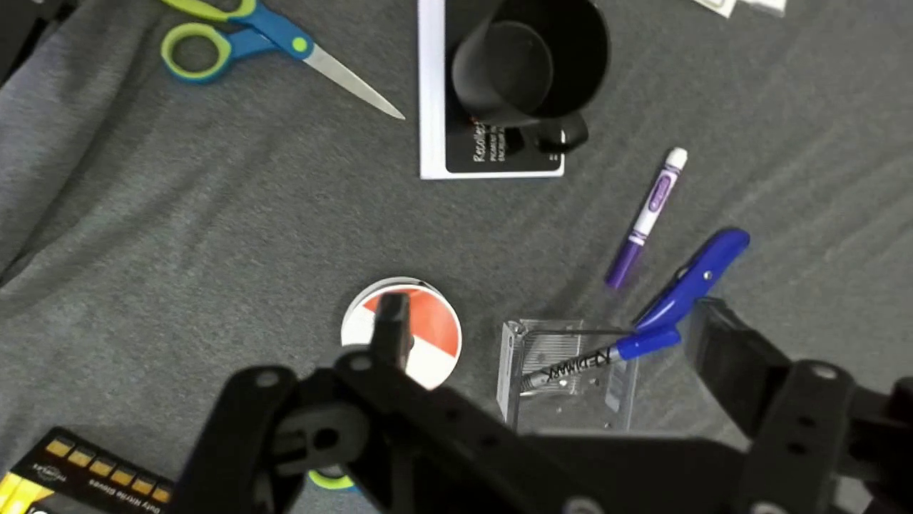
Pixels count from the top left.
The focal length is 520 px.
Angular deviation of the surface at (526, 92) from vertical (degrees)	77 deg
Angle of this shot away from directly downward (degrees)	17 deg
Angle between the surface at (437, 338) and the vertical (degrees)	90 deg
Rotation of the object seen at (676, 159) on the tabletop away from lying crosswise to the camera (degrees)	63 deg
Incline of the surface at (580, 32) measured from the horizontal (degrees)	85 deg
